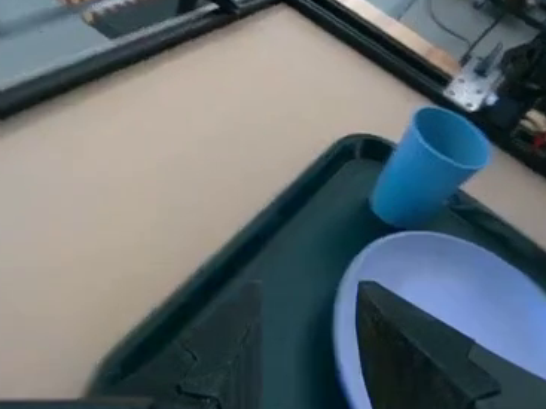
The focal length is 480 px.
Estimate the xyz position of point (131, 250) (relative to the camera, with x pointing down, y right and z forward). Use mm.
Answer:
(38, -115, 388)

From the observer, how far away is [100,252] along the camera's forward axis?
14.93 inches

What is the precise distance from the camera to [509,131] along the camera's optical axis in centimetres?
70.7

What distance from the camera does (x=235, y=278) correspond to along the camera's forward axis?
0.406 metres

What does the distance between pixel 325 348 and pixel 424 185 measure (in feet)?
0.630

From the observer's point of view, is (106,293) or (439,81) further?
(439,81)

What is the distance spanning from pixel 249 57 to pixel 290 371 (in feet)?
1.401

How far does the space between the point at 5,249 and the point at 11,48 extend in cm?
188.0

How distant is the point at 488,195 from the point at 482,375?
24.43 inches

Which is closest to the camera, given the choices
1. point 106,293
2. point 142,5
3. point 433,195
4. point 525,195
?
point 106,293

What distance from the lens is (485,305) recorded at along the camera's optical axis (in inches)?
17.95

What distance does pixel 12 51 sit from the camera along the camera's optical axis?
6.236ft

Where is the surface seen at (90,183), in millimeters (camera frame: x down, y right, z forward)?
(-18, -160, 419)

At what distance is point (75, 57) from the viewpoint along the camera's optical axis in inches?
20.03

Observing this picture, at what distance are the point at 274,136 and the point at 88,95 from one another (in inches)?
7.96

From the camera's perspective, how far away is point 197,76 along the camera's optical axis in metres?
0.578

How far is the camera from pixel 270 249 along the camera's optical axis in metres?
0.442

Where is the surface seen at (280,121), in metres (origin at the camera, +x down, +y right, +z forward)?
(-0.098, 0.008, 0.573)

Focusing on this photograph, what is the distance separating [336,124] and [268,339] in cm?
32.4

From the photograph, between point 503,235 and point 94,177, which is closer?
point 94,177

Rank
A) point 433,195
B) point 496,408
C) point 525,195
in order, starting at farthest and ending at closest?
point 525,195
point 433,195
point 496,408

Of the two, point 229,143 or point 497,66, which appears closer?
point 229,143

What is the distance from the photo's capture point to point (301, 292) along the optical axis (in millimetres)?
420
